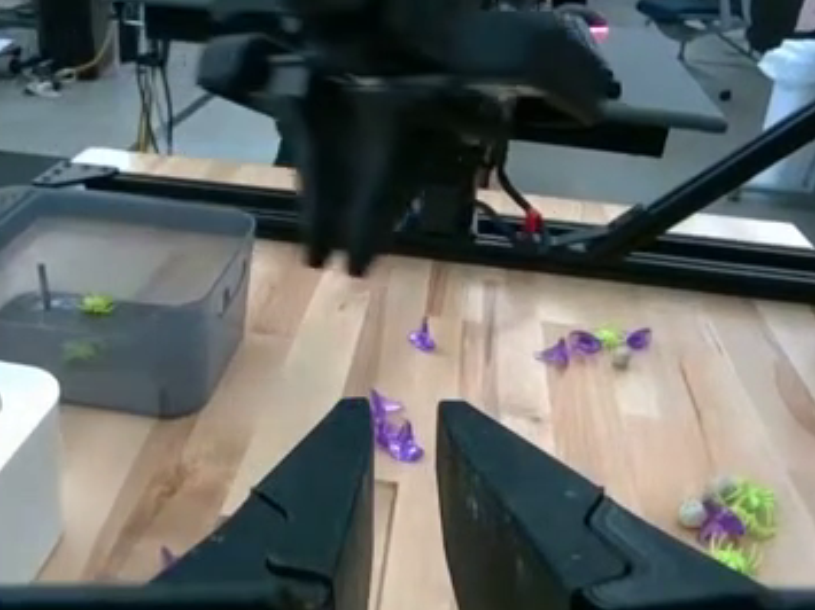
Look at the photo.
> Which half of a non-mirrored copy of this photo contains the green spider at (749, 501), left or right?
right
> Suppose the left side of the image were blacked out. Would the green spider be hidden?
no
